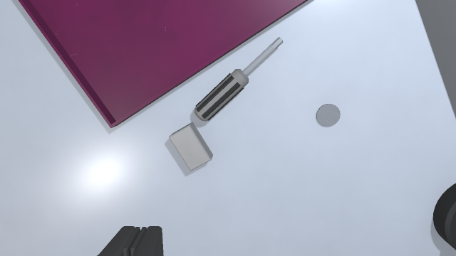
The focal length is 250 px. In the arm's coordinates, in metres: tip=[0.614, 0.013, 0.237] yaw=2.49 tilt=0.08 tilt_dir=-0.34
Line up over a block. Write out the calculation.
Block: at (191, 146)
Where the gripper would land: (199, 149)
Gap right in the image ≈ -0.009 m
Gap up in the image ≈ 0.003 m
Image right, in the arm's axes = (cos(yaw), sin(yaw)) = (cos(2.49), sin(2.49)) = (-0.795, 0.606)
Image up, in the arm's axes = (-sin(yaw), cos(yaw)) = (-0.606, -0.795)
Move = gap right × image right + gap up × image up = -0.009 × (-0.795, 0.606) + 0.003 × (-0.606, -0.795) = (0.005, -0.008) m
New position = tip + move = (0.614, 0.013) + (0.005, -0.008) = (0.619, 0.005) m
Length of the move = √(0.005² + (-0.008)²) = 0.009 m
Lined up before the move (within 0.02 m)? 0.009 < 0.02, so yes
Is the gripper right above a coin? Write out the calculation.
Coin: at (328, 114)
Where the gripper would land: (199, 149)
Gap right in the image ≈ 0.133 m
Gap up in the image ≈ 0.036 m
Image right, in the arm's axes = (cos(yaw), sin(yaw)) = (cos(2.49), sin(2.49)) = (-0.795, 0.606)
Image up, in the arm's axes = (-sin(yaw), cos(yaw)) = (-0.606, -0.795)
Move = gap right × image right + gap up × image up = 0.133 × (-0.795, 0.606) + 0.036 × (-0.606, -0.795) = (-0.128, 0.052) m
New position = tip + move = (0.614, 0.013) + (-0.128, 0.052) = (0.486, 0.065) m
Length of the move = √((-0.128)² + 0.052²) = 0.138 m
Lined up (within 0.02 m)? 0.138 ≥ 0.02, so no
